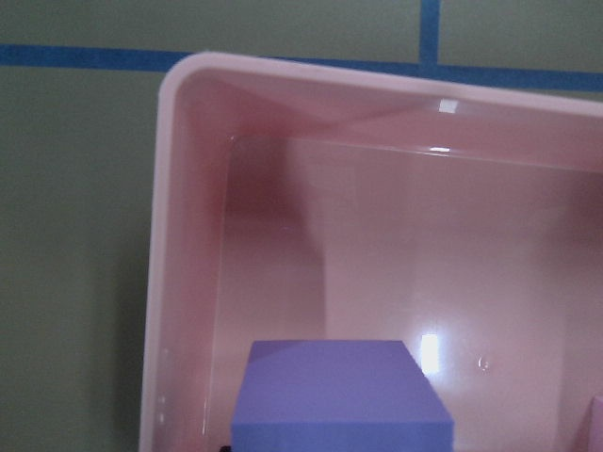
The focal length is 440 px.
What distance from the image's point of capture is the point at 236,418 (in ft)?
0.372

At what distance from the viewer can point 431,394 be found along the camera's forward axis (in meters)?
0.127

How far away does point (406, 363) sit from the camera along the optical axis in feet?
0.480

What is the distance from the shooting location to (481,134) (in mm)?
177

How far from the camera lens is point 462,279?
0.783ft

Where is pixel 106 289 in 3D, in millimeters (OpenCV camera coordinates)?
(-101, 32, 228)

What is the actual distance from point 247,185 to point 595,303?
0.206 metres

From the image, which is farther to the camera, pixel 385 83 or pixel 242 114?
pixel 242 114

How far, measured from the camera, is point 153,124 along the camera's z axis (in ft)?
0.722

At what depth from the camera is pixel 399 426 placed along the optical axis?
11.4 centimetres

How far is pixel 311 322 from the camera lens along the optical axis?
0.235 metres

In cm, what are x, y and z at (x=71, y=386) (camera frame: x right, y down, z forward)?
(-12.3, 8.5, 23.3)

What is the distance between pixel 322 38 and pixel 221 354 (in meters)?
0.173

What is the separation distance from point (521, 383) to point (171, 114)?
0.238 m

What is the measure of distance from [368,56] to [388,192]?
7.1 centimetres

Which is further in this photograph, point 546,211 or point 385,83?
point 546,211

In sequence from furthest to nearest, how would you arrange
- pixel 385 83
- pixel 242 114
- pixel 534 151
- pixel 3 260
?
1. pixel 3 260
2. pixel 534 151
3. pixel 242 114
4. pixel 385 83

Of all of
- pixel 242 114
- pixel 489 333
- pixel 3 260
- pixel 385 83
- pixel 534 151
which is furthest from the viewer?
pixel 489 333

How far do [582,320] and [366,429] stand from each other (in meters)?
0.195

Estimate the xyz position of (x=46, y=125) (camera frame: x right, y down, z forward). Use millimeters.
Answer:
(-127, -51, 217)

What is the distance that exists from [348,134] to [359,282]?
0.263 feet

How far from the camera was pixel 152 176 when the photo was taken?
22.3 centimetres

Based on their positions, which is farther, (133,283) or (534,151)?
(133,283)
